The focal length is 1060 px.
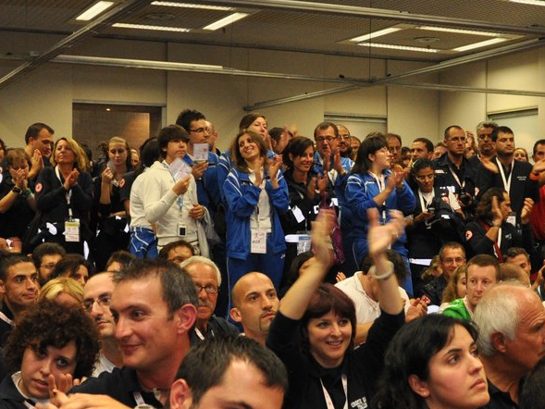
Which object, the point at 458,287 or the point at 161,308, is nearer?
the point at 161,308

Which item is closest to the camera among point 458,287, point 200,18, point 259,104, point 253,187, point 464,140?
point 458,287

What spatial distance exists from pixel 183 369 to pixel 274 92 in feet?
50.5

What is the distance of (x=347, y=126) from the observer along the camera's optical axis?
685 inches

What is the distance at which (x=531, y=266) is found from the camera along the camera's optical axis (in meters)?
9.24

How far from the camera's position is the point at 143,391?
3.28 meters

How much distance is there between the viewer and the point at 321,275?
3.44m

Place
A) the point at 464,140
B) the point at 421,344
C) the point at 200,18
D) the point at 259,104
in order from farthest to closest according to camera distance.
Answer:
1. the point at 259,104
2. the point at 200,18
3. the point at 464,140
4. the point at 421,344

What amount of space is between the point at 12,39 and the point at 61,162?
288 inches

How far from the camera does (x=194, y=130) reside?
332 inches

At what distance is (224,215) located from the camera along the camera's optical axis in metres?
8.27

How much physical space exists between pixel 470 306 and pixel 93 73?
12046mm

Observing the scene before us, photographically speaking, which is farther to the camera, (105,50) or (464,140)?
(105,50)

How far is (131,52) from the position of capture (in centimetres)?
1659

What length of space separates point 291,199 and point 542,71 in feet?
31.1

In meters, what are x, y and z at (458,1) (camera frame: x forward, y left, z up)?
(13.45, -2.36, 2.57)

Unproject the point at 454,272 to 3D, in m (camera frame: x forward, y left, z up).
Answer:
(6.50, -1.13, -0.42)

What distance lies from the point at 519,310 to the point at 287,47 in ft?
41.0

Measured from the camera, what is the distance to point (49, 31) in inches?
634

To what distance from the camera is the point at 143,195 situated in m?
8.26

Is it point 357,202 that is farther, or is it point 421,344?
point 357,202

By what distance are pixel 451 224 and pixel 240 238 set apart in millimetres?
1873

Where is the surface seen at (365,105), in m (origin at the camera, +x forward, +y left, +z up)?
(17.74, -1.55, 1.64)
